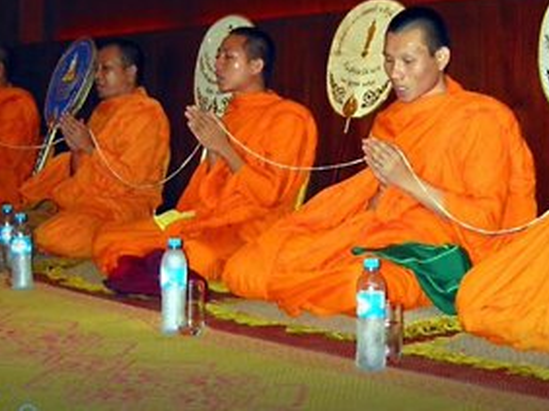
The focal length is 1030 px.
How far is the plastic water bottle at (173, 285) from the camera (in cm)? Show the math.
Edge pixels: (171, 237), (175, 334)
True span ≈ 34.1 cm
Span in pixels = √((175 - 171)² + (334 - 237)²) = 97 px
Distance = focal length × true span / span in pixels = 1030 × 34.1 / 97 = 362.1 cm
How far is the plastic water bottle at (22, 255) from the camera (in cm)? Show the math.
Edge pixels: (20, 211), (20, 289)
True span ≈ 34.9 cm
Span in pixels = 289 - 211 = 78 px
Distance = focal length × true span / span in pixels = 1030 × 34.9 / 78 = 460.9 cm
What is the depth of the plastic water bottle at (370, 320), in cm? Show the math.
Edge pixels: (373, 256), (372, 371)
True span ≈ 34.4 cm
Span in pixels = √((373 - 372)² + (371 - 256)²) = 115 px
Distance = focal length × true span / span in pixels = 1030 × 34.4 / 115 = 308.1 cm
